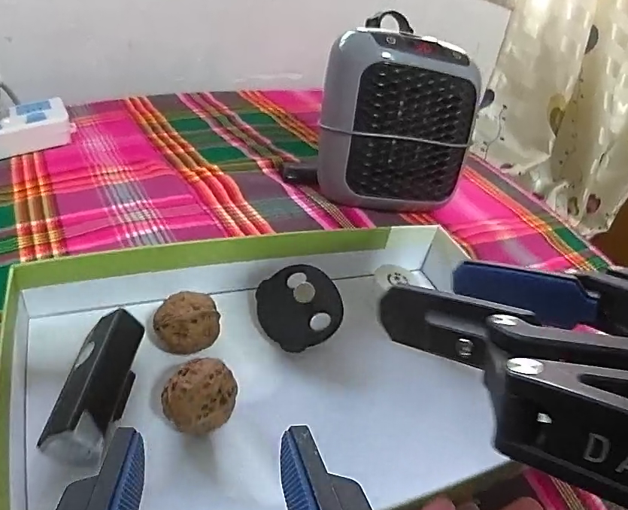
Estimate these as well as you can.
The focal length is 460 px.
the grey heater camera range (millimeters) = 305
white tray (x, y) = (362,413)
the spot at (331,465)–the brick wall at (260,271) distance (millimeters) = not in the image
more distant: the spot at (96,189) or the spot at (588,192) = spot at (588,192)
